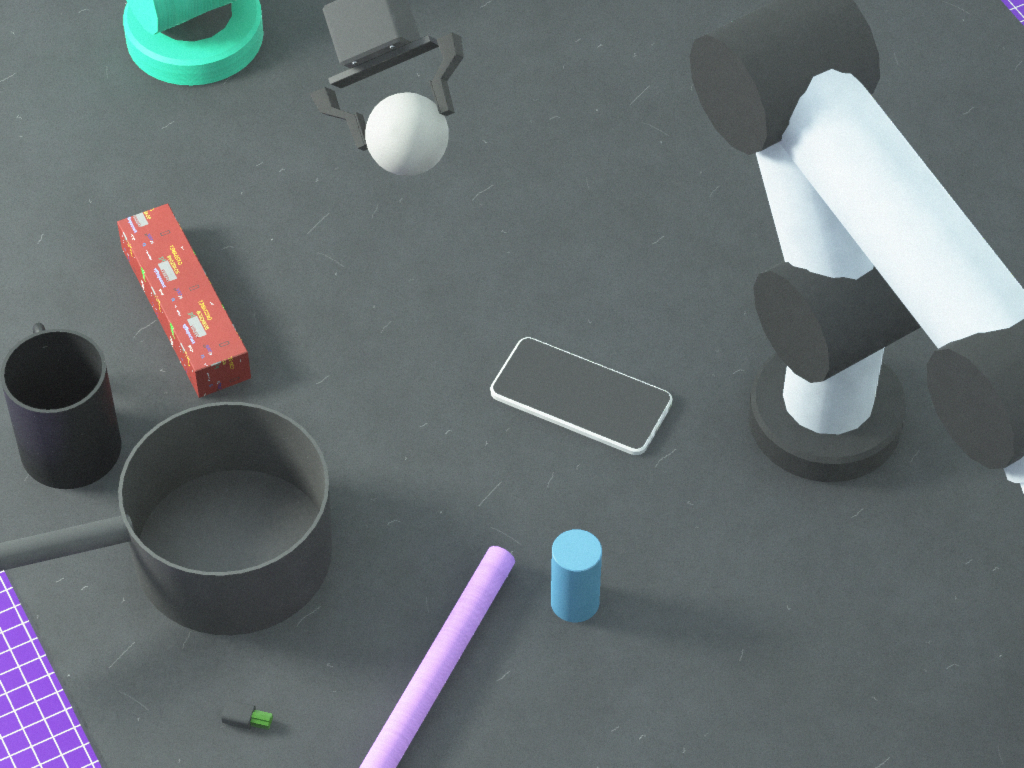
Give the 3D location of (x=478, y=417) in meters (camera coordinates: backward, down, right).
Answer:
(-2.330, 0.029, -0.029)

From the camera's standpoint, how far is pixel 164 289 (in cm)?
236.4

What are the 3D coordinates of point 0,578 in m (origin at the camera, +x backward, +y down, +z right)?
(-3.309, 0.239, -0.629)

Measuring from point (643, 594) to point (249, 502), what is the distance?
0.342 meters

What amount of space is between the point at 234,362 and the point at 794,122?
56.0 cm

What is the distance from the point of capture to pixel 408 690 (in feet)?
7.028

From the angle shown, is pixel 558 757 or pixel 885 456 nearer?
pixel 558 757

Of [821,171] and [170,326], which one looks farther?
[170,326]

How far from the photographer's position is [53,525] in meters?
2.263

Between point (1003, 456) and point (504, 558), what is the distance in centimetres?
44.1

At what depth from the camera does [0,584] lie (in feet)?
10.838

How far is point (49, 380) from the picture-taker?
2296 millimetres

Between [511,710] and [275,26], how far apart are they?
2.597 ft

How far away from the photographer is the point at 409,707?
2.130m

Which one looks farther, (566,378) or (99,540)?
(566,378)

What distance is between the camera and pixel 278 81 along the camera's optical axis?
101.01 inches

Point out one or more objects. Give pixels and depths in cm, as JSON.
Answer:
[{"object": "mug", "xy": [59, 382], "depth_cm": 230.2}, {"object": "box", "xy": [184, 300], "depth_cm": 235.7}]

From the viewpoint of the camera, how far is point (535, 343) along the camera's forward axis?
2.368m
